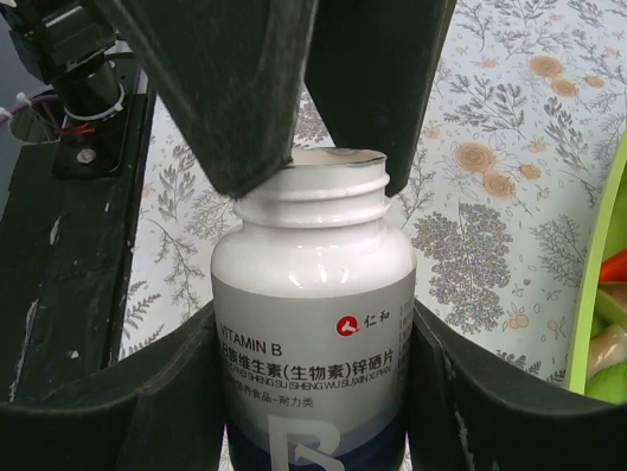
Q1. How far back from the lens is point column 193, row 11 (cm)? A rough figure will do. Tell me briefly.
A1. 7 centimetres, roughly.

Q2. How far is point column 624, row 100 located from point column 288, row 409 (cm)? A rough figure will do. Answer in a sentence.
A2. That's roughly 57 centimetres.

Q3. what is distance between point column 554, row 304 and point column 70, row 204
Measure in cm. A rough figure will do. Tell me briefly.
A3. Roughly 45 centimetres in a straight line.

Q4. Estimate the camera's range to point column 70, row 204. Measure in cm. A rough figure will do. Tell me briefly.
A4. Maybe 46 centimetres.

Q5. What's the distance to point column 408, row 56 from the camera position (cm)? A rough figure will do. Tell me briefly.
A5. 13 centimetres or so.

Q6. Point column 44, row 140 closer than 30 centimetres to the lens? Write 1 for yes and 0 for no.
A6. 0

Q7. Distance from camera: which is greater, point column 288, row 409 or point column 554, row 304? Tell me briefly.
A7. Point column 554, row 304, I'd say.

